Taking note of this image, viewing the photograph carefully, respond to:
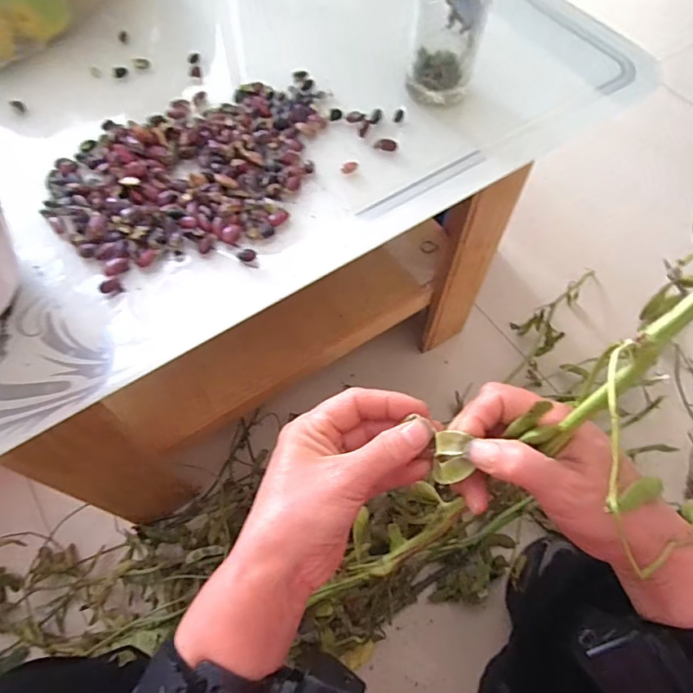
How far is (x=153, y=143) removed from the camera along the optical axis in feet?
1.30

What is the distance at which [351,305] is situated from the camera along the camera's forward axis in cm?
71.0

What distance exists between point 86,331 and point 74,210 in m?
0.10

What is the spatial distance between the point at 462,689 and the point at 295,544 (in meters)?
0.57

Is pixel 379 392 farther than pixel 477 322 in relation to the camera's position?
No

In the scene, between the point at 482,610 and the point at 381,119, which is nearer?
the point at 381,119

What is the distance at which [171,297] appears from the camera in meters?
0.34

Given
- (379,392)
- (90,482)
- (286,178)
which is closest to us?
(379,392)

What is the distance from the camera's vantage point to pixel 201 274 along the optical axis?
0.35 m

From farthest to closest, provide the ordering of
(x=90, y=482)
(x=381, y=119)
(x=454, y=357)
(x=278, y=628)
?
(x=454, y=357) > (x=90, y=482) > (x=381, y=119) > (x=278, y=628)

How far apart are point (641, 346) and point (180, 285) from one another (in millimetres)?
282

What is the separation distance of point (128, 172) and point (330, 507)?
301mm

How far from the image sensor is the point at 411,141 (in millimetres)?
415

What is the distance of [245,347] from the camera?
0.66m

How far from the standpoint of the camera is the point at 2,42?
17.45 inches

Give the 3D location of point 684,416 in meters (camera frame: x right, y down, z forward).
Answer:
(0.581, 0.122, 0.829)

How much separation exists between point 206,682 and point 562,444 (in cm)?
20.3

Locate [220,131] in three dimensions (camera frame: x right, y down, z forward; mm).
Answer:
(-101, -171, 403)

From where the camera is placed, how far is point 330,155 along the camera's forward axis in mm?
402

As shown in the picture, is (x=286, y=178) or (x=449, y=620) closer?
(x=286, y=178)

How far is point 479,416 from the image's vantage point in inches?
10.31

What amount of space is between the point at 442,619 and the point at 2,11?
83.0 centimetres

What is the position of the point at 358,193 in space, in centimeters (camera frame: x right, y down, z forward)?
(1.0, -11.9, 38.9)
